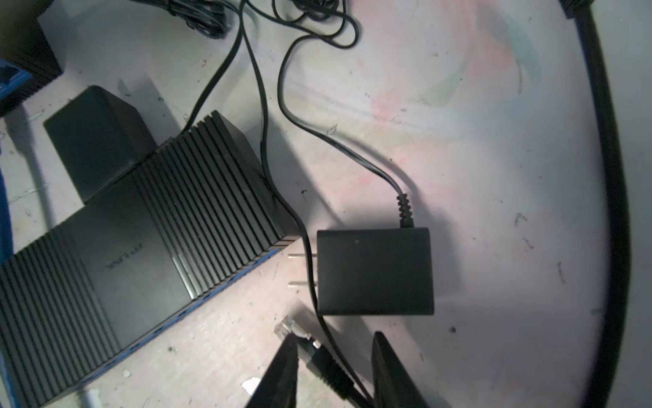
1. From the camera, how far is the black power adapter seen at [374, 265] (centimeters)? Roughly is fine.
Close to 10 centimeters.
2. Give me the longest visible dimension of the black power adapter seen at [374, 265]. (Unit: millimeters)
I make the black power adapter seen at [374, 265] about 48 millimeters.
